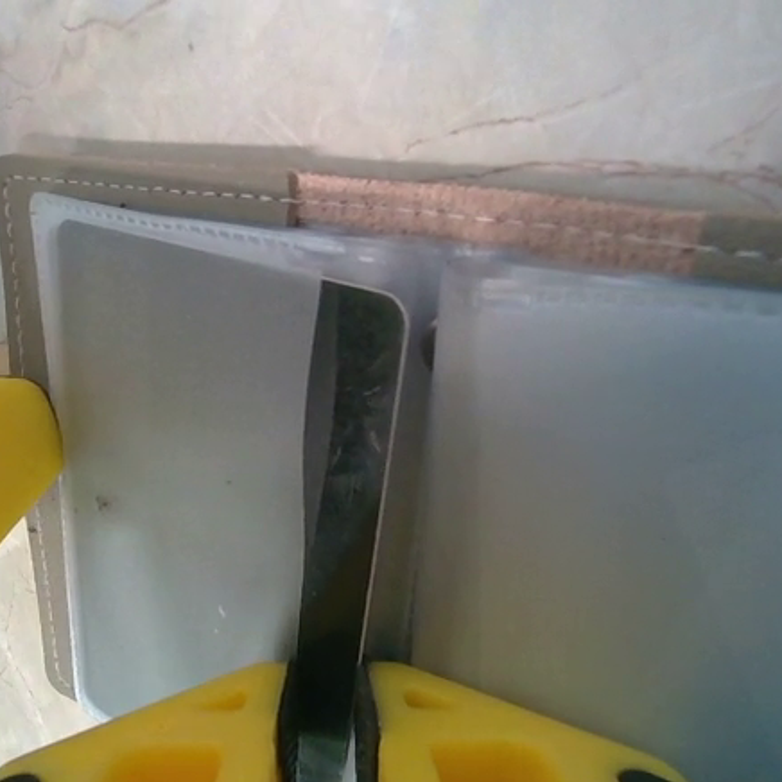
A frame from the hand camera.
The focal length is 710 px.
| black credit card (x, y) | (348, 503) |
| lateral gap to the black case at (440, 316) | No black case visible. |
